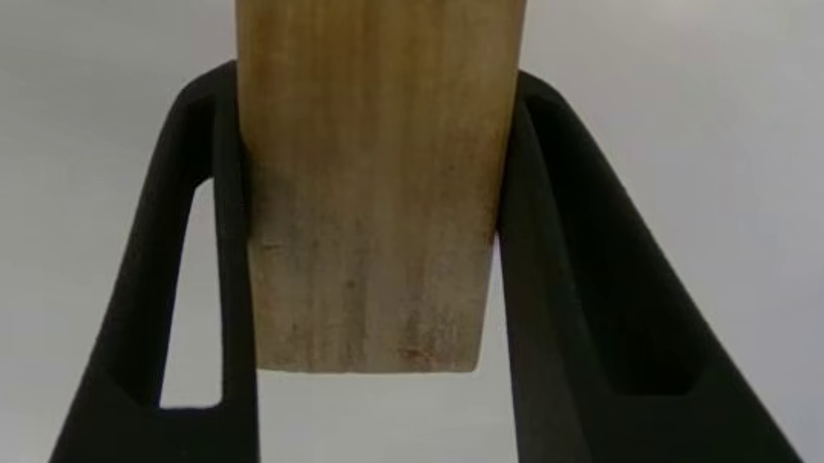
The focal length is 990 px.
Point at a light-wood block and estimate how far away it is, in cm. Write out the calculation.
Pixel: (382, 32)
Edges: (238, 101), (515, 101)
Apparent size = 515 - 238 = 277 px
Actual size ≈ 2.9 cm
Depth = focal length × actual size / apparent size = 990 × 2.9 / 277 = 10.4 cm
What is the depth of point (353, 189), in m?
0.107
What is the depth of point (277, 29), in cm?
9.8
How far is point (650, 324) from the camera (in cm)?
8.6
